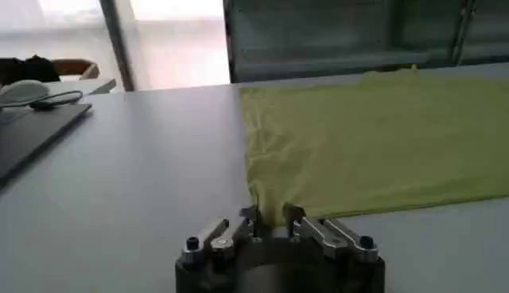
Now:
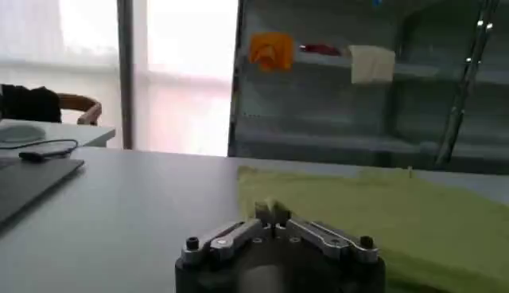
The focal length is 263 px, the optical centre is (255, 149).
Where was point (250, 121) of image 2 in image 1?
[248, 56]
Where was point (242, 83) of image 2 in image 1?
[235, 18]
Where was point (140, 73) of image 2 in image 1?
[128, 26]
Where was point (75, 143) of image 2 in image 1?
[79, 93]
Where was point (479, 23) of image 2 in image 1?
out of view
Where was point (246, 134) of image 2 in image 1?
[246, 68]
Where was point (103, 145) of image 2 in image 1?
[107, 92]
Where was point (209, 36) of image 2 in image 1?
out of view
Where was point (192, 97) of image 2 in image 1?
[186, 42]
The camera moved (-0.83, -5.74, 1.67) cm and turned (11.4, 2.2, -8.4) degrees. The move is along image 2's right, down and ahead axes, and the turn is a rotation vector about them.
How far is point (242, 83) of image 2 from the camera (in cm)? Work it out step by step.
Same point in image 1: (235, 18)
Lens distortion: small
Corrected for the turn = (235, 18) rotated by (-11.4, -2.2, 8.4) degrees = (241, 76)
Shift in y = 76 − 83 = -7 px, too small to triangulate
Depth ≈ 146.9 cm
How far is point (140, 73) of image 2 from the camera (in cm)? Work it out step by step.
Same point in image 1: (128, 26)
Lens distortion: small
Corrected for the turn = (128, 26) rotated by (-11.4, -2.2, 8.4) degrees = (140, 67)
Shift in y = 67 − 73 = -6 px, too small to triangulate
Depth ≈ 164.7 cm
